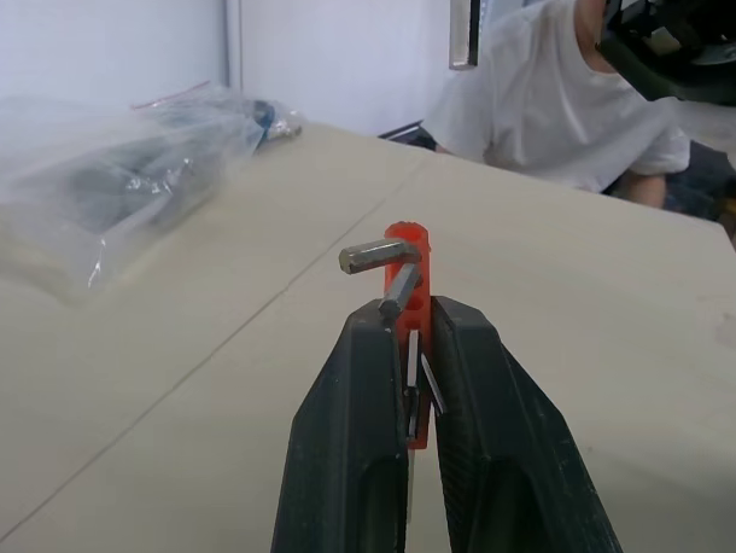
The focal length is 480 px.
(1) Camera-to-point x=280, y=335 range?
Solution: ~33.0 cm
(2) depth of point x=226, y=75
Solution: ~106.5 cm
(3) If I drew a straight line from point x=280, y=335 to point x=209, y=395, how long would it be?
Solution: ~6.7 cm
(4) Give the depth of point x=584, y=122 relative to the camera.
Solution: ~90.0 cm
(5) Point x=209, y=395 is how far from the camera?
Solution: ~27.9 cm
